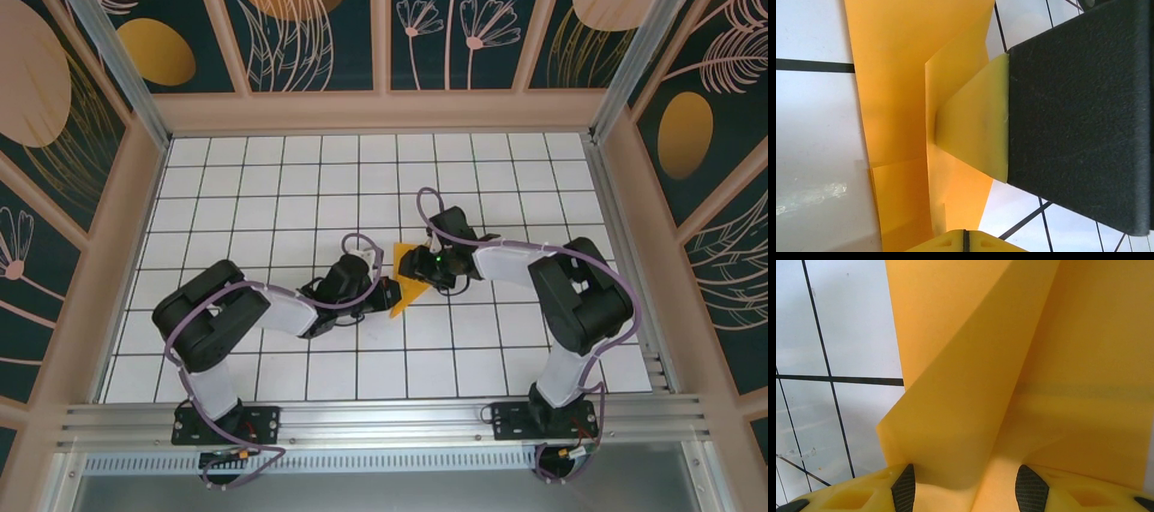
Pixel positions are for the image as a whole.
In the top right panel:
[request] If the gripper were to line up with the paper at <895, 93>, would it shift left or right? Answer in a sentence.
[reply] In this image, the paper at <895, 93> sits on the gripper's left.
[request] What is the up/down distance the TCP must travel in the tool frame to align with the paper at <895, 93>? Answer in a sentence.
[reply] According to the wrist camera, the paper at <895, 93> sits relative to the claw's center line at 4.6 centimeters up.
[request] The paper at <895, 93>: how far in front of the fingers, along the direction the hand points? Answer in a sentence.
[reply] Only counting the approach direction, the paper at <895, 93> is forward of the fingertip plane by 4.3 centimeters.
